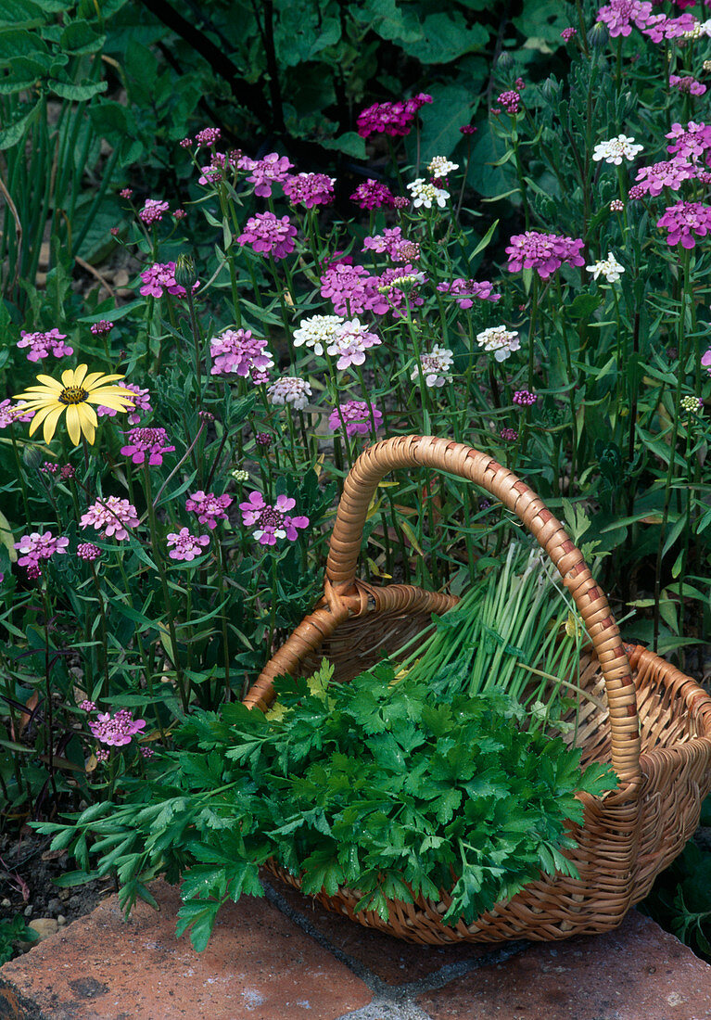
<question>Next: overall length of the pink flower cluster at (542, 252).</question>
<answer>About 5.5 centimeters.</answer>
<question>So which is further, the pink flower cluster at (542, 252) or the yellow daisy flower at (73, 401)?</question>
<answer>The pink flower cluster.</answer>
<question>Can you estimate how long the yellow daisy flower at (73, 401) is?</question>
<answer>About 6.9 centimeters.</answer>
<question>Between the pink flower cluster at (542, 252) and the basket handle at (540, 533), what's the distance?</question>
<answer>About 23.7 centimeters.</answer>
